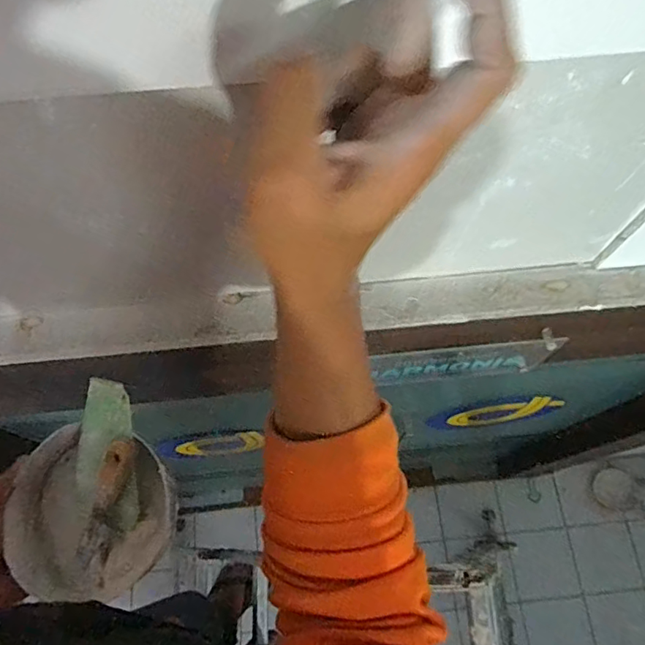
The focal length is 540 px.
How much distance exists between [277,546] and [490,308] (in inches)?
14.16

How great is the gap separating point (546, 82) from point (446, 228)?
16.5 cm

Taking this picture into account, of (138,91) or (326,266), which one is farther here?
(138,91)

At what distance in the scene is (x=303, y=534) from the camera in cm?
31.8

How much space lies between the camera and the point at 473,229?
50.5 cm

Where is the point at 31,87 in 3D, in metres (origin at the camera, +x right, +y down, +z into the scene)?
(-0.162, -0.130, 0.298)

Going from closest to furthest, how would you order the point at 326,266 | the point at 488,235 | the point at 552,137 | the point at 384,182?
the point at 384,182 < the point at 326,266 < the point at 552,137 < the point at 488,235

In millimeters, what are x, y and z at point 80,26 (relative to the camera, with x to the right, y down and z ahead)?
(-120, -147, 268)

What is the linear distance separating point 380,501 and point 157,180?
26.0cm

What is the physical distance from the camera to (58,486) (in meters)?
0.58

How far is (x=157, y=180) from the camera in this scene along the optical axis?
377 mm

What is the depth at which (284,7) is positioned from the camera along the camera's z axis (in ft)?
0.88

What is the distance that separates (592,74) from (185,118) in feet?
0.84

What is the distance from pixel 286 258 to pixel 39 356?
1.349 ft

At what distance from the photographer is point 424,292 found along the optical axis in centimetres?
58.0

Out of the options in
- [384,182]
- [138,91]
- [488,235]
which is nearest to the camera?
[384,182]

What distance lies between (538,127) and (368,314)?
244 millimetres

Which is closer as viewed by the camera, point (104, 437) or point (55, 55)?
point (55, 55)

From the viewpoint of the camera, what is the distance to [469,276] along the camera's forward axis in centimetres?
58.9

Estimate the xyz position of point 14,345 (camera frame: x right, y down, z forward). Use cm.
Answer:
(-31.3, 2.3, 54.2)

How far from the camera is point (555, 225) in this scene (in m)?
0.52

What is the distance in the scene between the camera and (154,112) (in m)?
0.32
